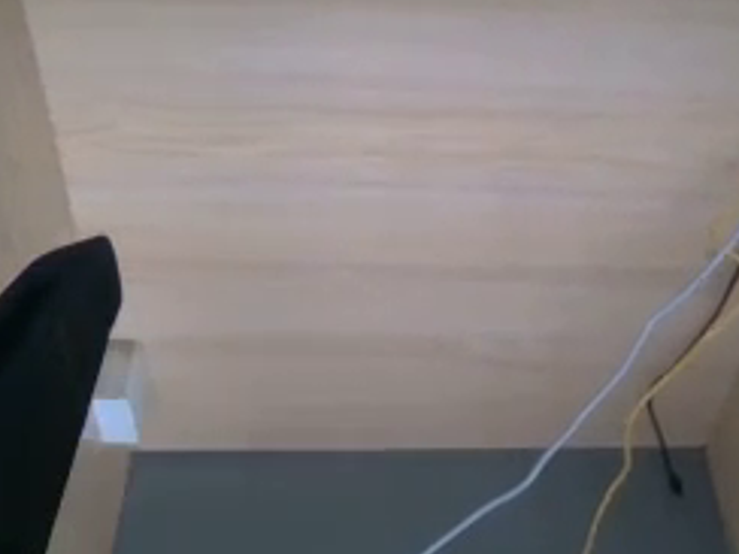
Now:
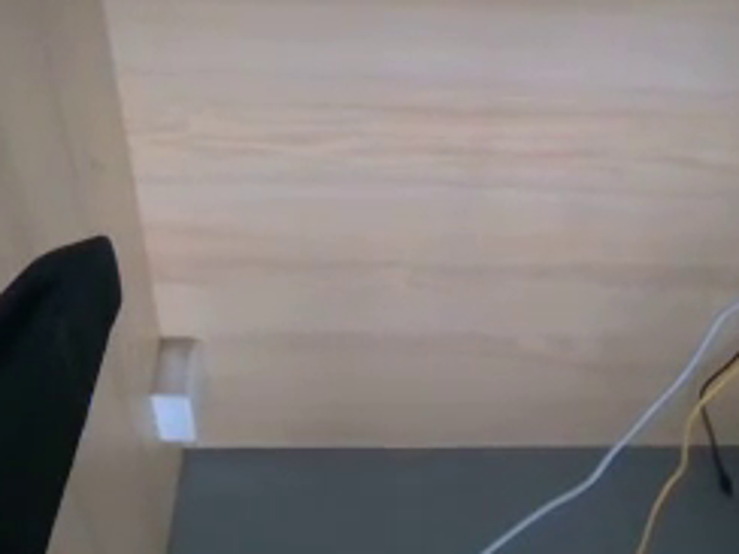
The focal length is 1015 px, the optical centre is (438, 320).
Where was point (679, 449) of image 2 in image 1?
[622, 450]
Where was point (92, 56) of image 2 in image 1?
[8, 57]
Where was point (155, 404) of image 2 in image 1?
[93, 406]
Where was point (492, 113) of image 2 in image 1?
[421, 114]
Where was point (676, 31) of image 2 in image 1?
[603, 31]
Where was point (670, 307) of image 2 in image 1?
[613, 308]
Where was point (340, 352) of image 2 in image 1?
[283, 354]
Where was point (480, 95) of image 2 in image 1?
[408, 96]
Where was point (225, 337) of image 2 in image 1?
[166, 339]
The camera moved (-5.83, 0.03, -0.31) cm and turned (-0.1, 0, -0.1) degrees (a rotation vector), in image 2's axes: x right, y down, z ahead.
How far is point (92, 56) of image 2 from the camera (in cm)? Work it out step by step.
Same point in image 1: (8, 57)
Lens distortion: small
Without the rotation = (8, 57) rotated by (0.1, 0, 0.1) degrees = (8, 54)
Parallax in x = 8 − 92 = -84 px
Pixels from centre = 8 − 438 = -430 px
Depth = (focal length × move right − pixels from centre × move ahead) / parallax = (1015 × (-5.83) − (-430) × (-0.31)) / (-84) = (-5917.45 − 133.3) / (-84) = -6050.75 / (-84) = 72.0 cm
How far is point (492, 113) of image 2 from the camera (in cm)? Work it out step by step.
Same point in image 1: (421, 114)
Lens distortion: small
Without the rotation = (421, 114) rotated by (0.1, 0, 0.1) degrees = (421, 112)
Parallax in x = 421 − 492 = -71 px
Pixels from centre = 421 − 438 = -17 px
Depth = (focal length × move right − pixels from centre × move ahead) / parallax = (1015 × (-5.83) − (-17) × (-0.31)) / (-71) = (-5917.45 − 5.27) / (-71) = -5922.72 / (-71) = 83.4 cm
